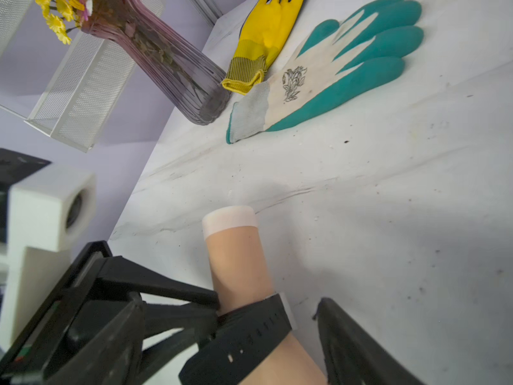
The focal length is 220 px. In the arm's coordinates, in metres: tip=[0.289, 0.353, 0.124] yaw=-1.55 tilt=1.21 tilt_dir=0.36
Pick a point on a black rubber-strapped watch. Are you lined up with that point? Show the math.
Black rubber-strapped watch: pixel (254, 328)
Where the gripper would land if it went straight down: (324, 328)
Gap right in the picture ≈ -0.020 m
Gap up in the picture ≈ -0.003 m
Picture right, in the arm's axes = (cos(yaw), sin(yaw)) = (cos(-1.55), sin(-1.55)) = (0.021, -1.000)
Picture up, in the arm's axes = (-sin(yaw), cos(yaw)) = (1.000, 0.021)
Move = gap right × picture right + gap up × picture up = -0.020 × (0.021, -1.000) + (-0.003) × (1.000, 0.021) = (-0.003, 0.020) m
New position = tip + move = (0.289, 0.353) + (-0.003, 0.020) = (0.286, 0.373) m
Length of the move = √((-0.003)² + 0.020²) = 0.02022 m
Lined up (within 0.02 m)? 0.02022 ≥ 0.02, so no
